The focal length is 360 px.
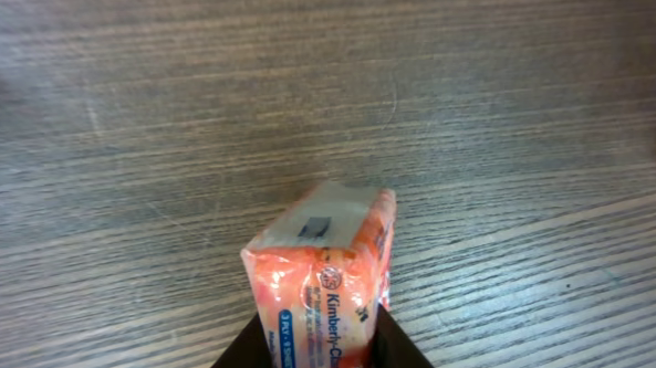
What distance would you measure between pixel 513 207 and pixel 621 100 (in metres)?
0.067

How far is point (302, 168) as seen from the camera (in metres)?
0.132

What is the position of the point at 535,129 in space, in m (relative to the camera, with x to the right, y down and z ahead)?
(0.087, -0.023, 0.150)

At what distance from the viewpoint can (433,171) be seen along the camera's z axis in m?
0.144

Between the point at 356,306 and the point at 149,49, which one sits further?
the point at 149,49

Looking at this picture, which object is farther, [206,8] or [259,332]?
[206,8]

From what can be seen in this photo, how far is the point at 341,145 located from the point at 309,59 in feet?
0.107

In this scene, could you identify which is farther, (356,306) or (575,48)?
(575,48)

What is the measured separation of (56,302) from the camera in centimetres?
12.1

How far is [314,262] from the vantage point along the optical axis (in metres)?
0.064

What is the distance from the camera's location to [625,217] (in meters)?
0.169

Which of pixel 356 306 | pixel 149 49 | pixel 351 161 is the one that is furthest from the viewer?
pixel 351 161

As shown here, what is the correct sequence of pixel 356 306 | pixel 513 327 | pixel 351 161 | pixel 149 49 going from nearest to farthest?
pixel 356 306 → pixel 149 49 → pixel 351 161 → pixel 513 327

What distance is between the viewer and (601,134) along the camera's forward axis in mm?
158

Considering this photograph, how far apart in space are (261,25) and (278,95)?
0.023 metres

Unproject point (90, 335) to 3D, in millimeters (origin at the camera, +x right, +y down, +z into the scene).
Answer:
(-85, 54, 126)

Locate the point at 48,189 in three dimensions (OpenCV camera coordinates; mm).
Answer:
(-91, 2, 115)

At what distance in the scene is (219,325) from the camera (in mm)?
135

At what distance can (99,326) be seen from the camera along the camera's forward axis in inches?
4.95

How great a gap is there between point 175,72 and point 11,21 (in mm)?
47

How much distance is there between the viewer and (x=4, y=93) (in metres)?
0.108

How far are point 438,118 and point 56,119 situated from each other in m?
0.132

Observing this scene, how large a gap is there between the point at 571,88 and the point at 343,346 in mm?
147
